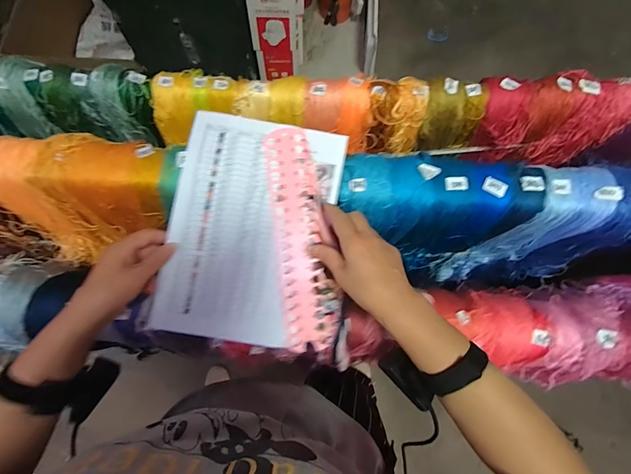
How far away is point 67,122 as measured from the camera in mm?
616

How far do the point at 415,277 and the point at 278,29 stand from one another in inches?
32.80

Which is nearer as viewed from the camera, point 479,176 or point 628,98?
point 479,176

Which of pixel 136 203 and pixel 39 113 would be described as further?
pixel 39 113

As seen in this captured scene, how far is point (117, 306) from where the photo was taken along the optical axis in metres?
0.391

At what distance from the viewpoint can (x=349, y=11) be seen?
1380mm

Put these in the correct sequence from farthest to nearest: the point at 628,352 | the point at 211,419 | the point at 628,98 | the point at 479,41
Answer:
the point at 479,41
the point at 628,98
the point at 628,352
the point at 211,419

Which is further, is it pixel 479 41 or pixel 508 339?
pixel 479 41

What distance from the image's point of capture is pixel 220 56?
1089 millimetres

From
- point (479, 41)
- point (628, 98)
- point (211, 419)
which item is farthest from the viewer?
point (479, 41)

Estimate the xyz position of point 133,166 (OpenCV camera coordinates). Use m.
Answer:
(-0.242, -0.094, 0.452)

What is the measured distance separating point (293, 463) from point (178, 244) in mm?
289

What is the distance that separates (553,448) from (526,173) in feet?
1.111

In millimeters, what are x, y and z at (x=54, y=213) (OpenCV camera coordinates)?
(-393, -35, 514)

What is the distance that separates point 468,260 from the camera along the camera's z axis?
689 millimetres

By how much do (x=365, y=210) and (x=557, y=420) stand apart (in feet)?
5.368

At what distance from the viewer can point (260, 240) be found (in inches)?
18.06

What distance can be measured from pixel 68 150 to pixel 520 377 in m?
0.738

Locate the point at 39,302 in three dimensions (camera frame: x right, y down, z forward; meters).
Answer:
(-0.376, 0.089, 0.465)

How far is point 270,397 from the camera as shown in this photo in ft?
1.576

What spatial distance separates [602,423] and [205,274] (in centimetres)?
179.3

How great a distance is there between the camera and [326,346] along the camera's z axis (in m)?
0.444

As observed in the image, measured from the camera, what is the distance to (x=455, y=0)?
6.334 feet
